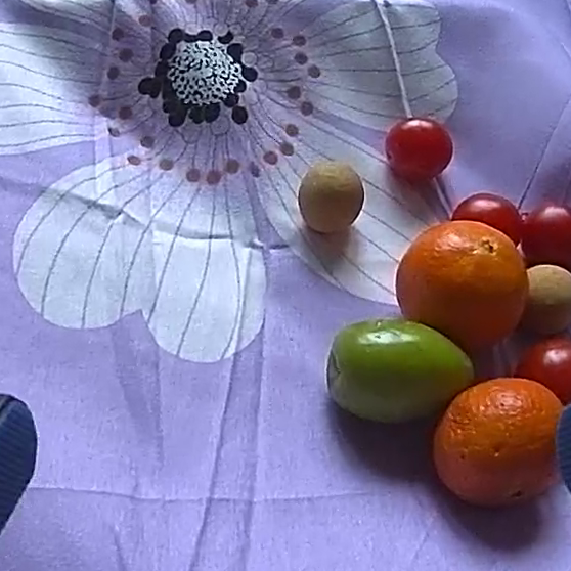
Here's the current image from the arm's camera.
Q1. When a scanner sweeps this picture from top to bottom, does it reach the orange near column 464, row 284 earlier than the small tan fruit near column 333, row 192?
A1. no

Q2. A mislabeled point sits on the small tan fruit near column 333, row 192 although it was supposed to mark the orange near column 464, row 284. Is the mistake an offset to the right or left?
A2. left

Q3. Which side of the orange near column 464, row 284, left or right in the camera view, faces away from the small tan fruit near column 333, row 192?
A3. right

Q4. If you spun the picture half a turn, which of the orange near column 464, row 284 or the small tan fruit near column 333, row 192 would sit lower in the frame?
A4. the small tan fruit

